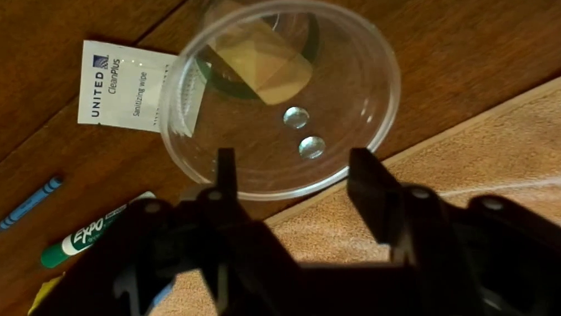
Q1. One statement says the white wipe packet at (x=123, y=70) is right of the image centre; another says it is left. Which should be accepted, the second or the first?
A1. the second

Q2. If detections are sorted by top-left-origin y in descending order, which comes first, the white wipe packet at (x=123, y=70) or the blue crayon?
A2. the blue crayon

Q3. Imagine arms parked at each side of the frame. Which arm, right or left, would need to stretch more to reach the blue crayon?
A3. right

